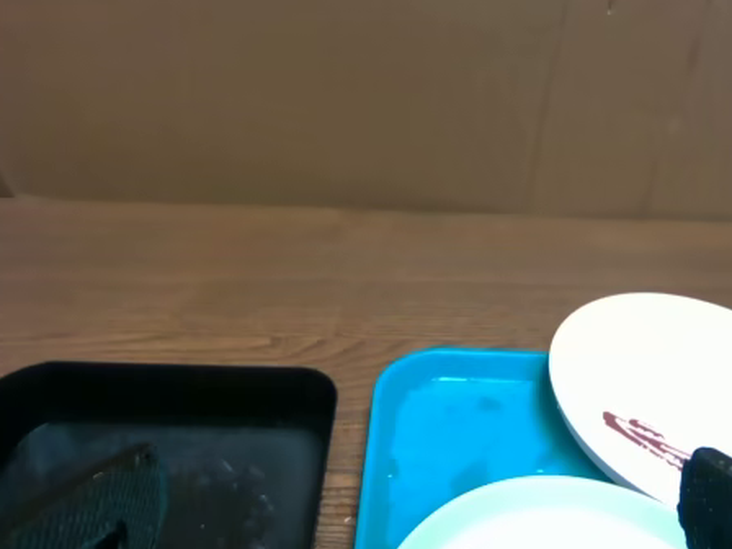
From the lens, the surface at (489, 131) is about 0.563 metres away.
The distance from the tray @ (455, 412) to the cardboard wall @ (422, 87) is 0.353 metres.
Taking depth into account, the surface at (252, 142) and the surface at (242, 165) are 0.030 metres apart.
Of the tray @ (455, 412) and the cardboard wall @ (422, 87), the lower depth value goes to the tray.
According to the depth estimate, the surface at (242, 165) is 0.613 metres from the camera.
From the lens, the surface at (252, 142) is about 0.598 metres away.
